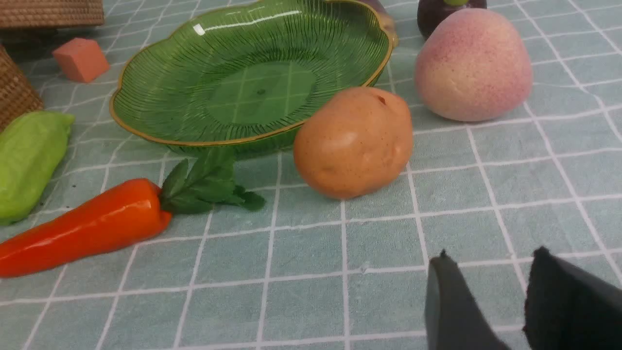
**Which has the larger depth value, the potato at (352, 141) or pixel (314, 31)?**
pixel (314, 31)

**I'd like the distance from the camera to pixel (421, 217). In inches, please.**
11.1

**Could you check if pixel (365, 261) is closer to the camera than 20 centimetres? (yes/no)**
No.

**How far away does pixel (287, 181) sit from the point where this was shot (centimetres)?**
32.8

